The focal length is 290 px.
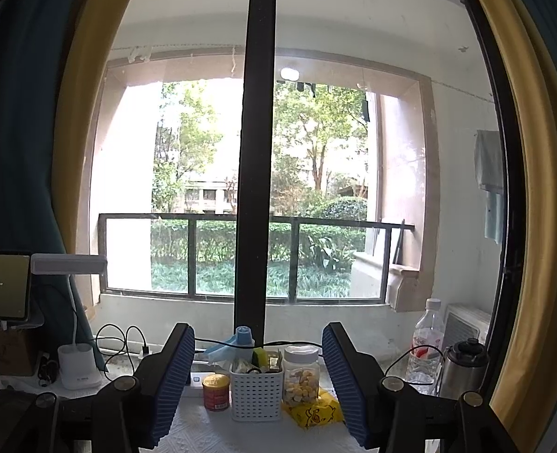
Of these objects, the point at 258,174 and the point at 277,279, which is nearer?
the point at 258,174

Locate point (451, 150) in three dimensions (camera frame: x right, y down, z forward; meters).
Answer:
(1.277, -0.580, 1.782)

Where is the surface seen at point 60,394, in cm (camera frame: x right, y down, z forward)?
(-46.0, 34.5, 39.3)

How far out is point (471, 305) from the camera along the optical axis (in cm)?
176.2

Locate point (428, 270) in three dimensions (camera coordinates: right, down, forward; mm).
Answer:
(1093, 296, 1862)

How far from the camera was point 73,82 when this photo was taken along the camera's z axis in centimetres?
44.5

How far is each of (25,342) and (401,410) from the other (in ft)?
2.366

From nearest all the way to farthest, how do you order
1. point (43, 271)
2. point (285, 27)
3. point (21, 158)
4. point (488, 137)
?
point (43, 271) < point (21, 158) < point (488, 137) < point (285, 27)

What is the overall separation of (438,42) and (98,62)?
7.577 feet

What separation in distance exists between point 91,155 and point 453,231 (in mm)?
2625

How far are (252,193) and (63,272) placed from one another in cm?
41.9

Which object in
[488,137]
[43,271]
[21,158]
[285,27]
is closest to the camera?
[43,271]

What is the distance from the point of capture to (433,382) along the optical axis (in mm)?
471

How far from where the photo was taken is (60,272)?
40.2cm

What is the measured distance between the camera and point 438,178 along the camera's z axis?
1.814m

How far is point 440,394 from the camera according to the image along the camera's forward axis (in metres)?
0.397

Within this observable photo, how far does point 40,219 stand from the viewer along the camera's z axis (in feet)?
1.504

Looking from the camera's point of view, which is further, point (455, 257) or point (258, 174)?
point (455, 257)

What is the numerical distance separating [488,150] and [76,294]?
2016 millimetres

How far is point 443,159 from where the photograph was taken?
1.794 metres

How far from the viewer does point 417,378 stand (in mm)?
487

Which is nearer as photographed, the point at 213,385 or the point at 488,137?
the point at 213,385

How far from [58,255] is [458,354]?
720 mm
